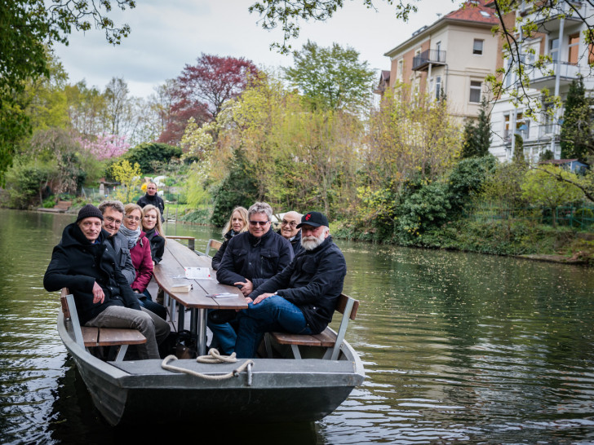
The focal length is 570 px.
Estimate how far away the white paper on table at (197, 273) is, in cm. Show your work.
Edges: (184, 273), (210, 273)
Physical size ≈ 28.1 cm
Size in the image = 210 - 184 = 26 px
Distance = focal length * physical size / size in the image = 570 * 28.1 / 26 = 616.0 cm
